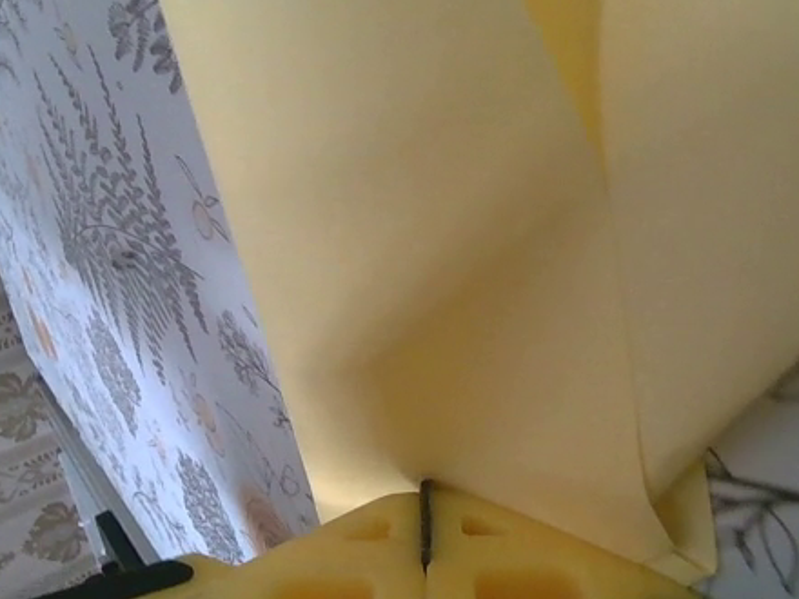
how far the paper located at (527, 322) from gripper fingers roughly 1.5 in
